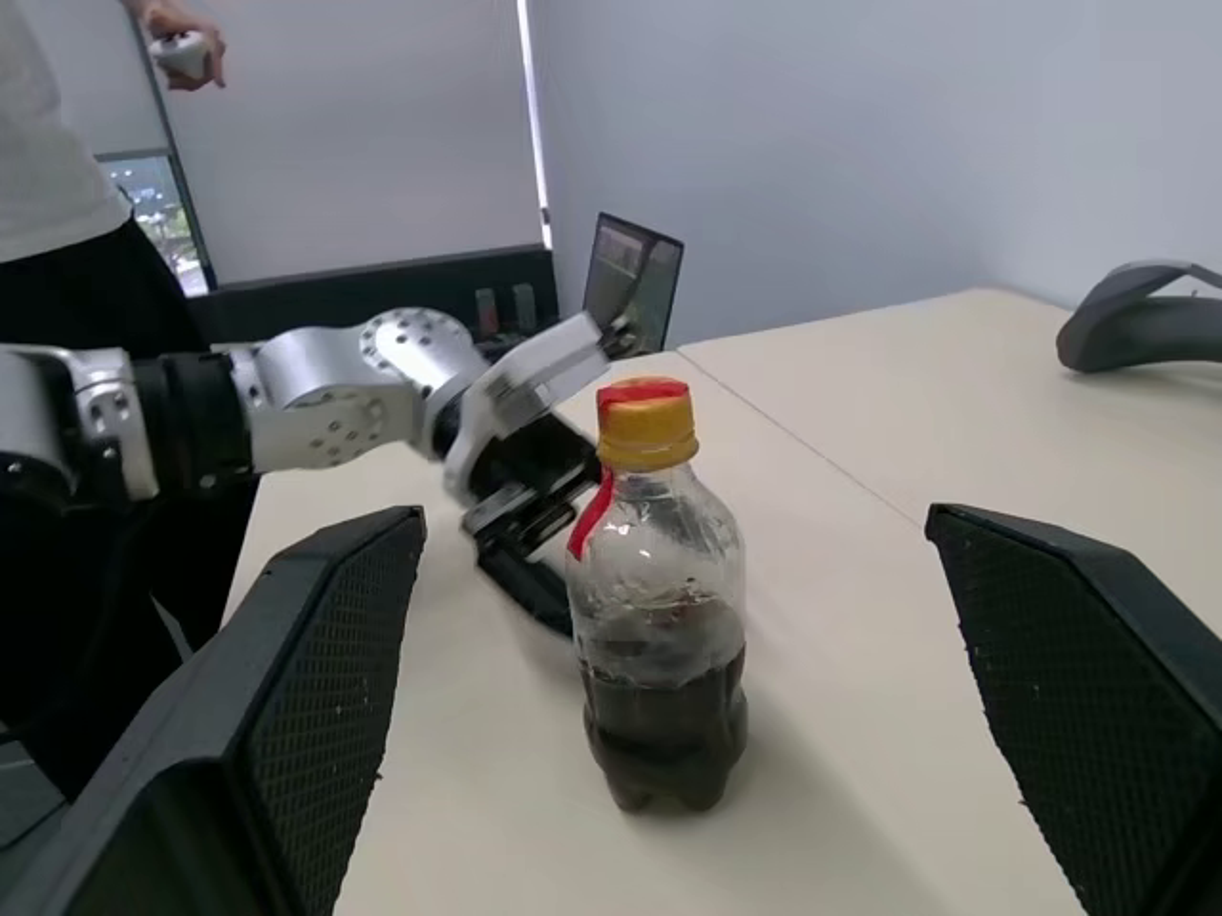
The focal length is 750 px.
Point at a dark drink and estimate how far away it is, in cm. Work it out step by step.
Location: (663, 722)
Endpoints: (654, 376), (659, 798)
Size in the image = √((659 - 654)² + (798 - 376)²) = 422 px
True size ≈ 15.0 cm
Distance = focal length × true size / size in the image = 750 × 15.0 / 422 = 26.7 cm
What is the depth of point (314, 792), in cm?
6.7
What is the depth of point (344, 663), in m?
0.07
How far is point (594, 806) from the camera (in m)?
0.27
